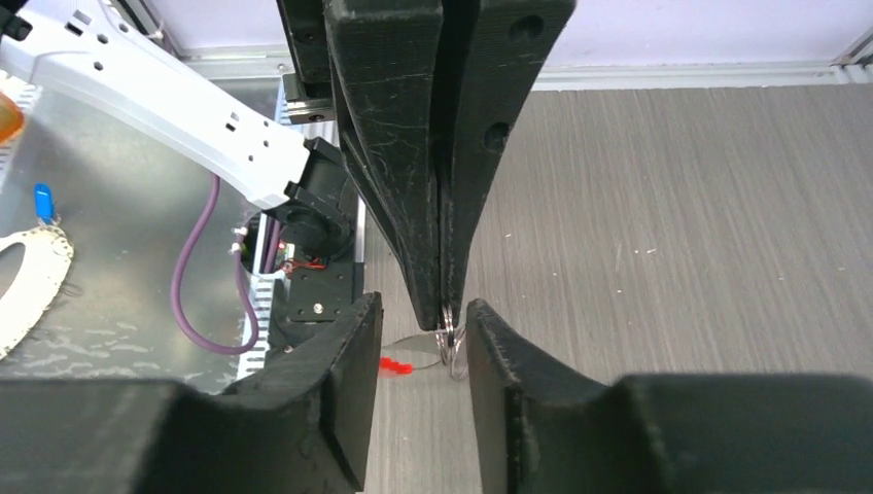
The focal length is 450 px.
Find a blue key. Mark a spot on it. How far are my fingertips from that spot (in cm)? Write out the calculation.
Where the fingertips would meet: at (422, 306), depth ≈ 14.9 cm
Blue key: at (43, 201), depth ≈ 52.1 cm
Forward = object depth - fingertip depth = 52.1 - 14.9 = 37.2 cm
Right of the fingertips ≈ -45.5 cm
Down from the fingertips ≈ -7.9 cm
Distance = √(forward² + right² + down²) = √(37.2² + (-45.5)² + (-7.9)²) = 59.3 cm
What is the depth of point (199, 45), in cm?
63.3
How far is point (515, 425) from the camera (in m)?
0.069
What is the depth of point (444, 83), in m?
0.110
